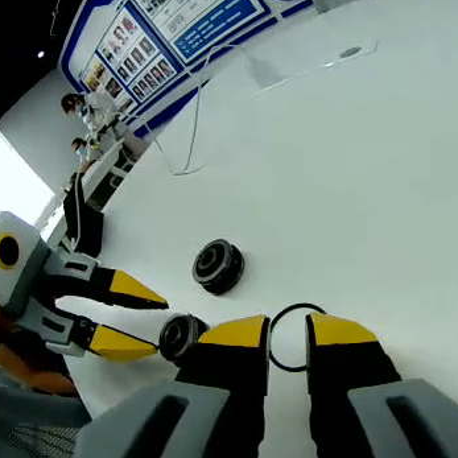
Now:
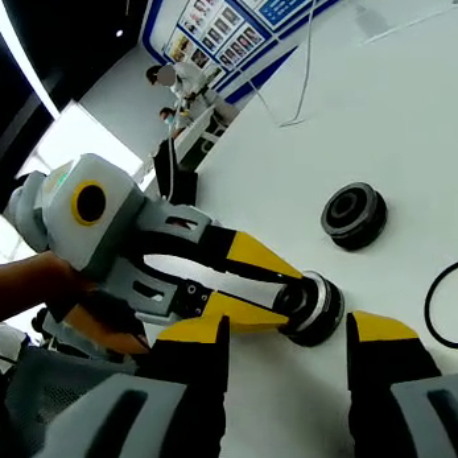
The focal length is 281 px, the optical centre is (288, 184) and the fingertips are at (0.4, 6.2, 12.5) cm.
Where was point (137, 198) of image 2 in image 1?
[42, 249]
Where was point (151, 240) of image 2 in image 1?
[54, 282]
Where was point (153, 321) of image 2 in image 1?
[61, 350]
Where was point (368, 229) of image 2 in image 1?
[227, 277]
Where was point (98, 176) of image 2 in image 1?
[12, 229]
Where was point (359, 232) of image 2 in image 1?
[219, 280]
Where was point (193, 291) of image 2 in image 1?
[84, 324]
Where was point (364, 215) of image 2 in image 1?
[223, 266]
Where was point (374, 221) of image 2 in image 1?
[231, 270]
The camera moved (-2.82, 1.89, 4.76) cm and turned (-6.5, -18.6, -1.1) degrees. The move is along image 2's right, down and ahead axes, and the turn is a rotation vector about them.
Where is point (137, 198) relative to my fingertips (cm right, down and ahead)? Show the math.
In image 1: (42, 249)
Lens distortion: too large to triangulate
Depth ≈ 16.7 cm
Right of the camera ≈ -10.0 cm
Down from the camera ≈ 0.9 cm
From the fingertips = (right, down, depth) - fingertips = (-10.0, 0.9, 16.7) - (0.4, 6.2, 12.5) = (-10.4, -5.3, 4.2) cm
Between the fingers? no
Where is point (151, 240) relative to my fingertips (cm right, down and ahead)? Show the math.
In image 1: (54, 282)
Lens distortion: too large to triangulate
Depth ≈ 17.3 cm
Right of the camera ≈ -9.4 cm
Down from the camera ≈ 3.8 cm
From the fingertips = (right, down, depth) - fingertips = (-9.4, 3.8, 17.3) - (0.4, 6.2, 12.5) = (-9.8, -2.4, 4.8) cm
Between the fingers? no
